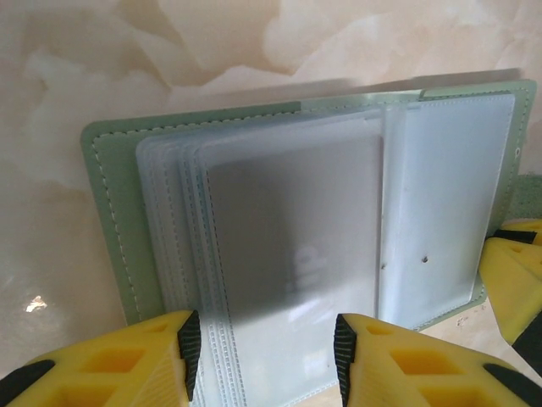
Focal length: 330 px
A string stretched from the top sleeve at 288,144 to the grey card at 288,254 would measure 1.3 in.
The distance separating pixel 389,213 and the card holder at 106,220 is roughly 3.5 in.
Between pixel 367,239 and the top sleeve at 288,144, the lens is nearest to the top sleeve at 288,144.
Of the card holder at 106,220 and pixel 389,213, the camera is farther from pixel 389,213.
